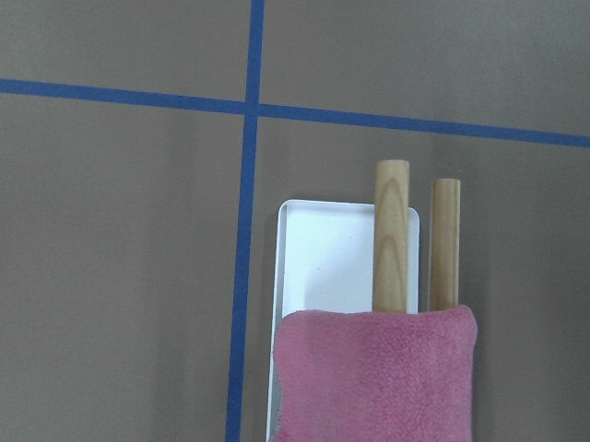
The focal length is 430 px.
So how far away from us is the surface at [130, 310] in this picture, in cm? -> Depth: 29 cm.
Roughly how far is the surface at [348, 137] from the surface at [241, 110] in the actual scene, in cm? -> Estimated: 8 cm.
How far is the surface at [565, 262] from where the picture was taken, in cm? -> About 34 cm.
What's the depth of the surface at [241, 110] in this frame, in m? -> I'd estimate 0.31 m.
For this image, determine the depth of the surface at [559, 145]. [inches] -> I'd estimate 14 in.
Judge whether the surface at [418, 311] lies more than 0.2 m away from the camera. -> yes
